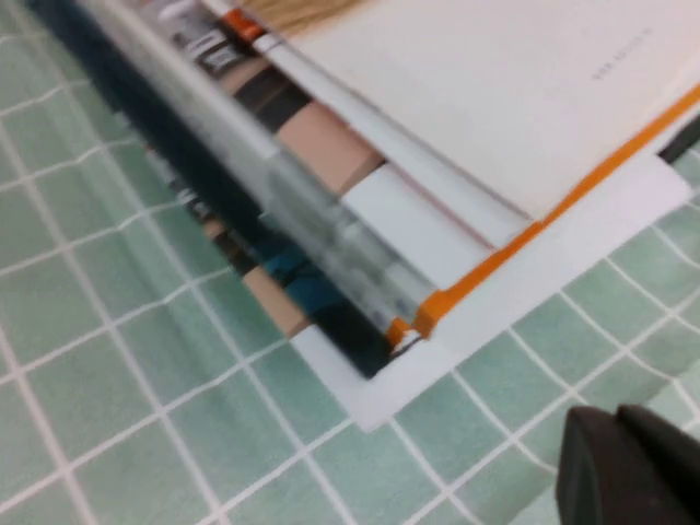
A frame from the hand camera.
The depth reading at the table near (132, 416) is 27.2 cm.
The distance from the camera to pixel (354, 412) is 22.9 cm.
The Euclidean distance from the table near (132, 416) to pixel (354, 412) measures 10.0 cm.
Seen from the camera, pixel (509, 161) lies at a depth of 21.0 cm.
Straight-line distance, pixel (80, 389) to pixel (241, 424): 6.8 cm.
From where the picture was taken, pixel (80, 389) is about 27.6 cm away.
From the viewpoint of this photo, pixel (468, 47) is 24.0 cm away.
